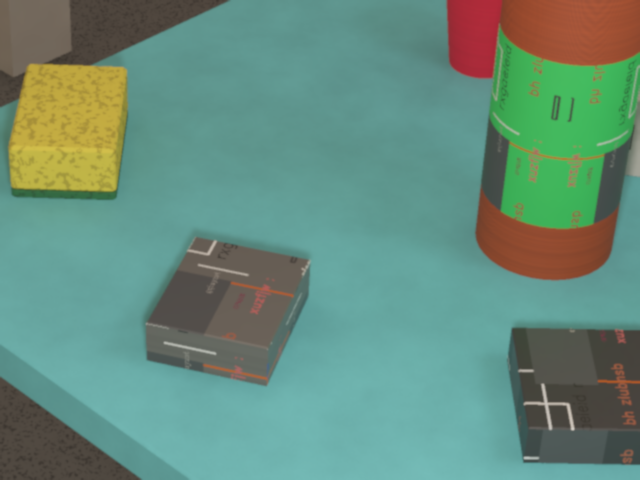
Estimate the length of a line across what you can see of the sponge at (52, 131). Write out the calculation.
Real size ≈ 7.4 cm
Opposite edges: (12, 130), (124, 134)
Apparent size = sqrt((124 - 12)^2 + (134 - 130)^2) = 112 px
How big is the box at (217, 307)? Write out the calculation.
Real size ≈ 8.1 cm
Opposite edges: (162, 296), (295, 324)
Apparent size = sqrt((295 - 162)^2 + (324 - 296)^2) = 136 px
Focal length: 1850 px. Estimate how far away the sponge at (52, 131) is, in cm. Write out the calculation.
Depth = focal length * real size / apparent size = 1850 * 7.4 / 112 = 122.2 cm
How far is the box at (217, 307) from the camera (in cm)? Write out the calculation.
Depth = focal length * real size / apparent size = 1850 * 8.1 / 136 = 110.2 cm
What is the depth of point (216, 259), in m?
1.104
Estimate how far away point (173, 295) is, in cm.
107.4
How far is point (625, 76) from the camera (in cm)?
107.5
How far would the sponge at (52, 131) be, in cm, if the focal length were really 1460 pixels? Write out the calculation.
Depth = focal length * real size / apparent size = 1460 * 7.4 / 112 = 96.5 cm
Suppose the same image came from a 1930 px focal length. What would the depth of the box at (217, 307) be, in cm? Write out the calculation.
Depth = focal length * real size / apparent size = 1930 * 8.1 / 136 = 114.9 cm
